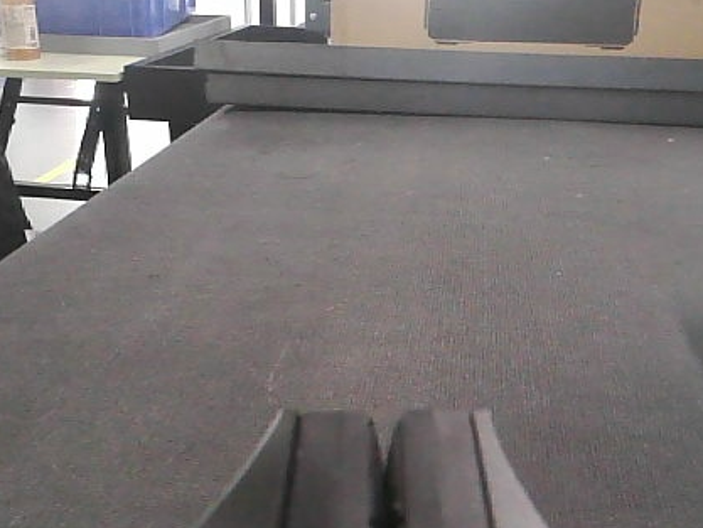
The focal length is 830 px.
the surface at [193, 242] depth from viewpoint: 24 inches.
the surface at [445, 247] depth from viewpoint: 24 inches.
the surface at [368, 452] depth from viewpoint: 4 inches.
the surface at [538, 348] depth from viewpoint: 19 inches.
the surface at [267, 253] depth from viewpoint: 23 inches.
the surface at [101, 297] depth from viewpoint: 21 inches.
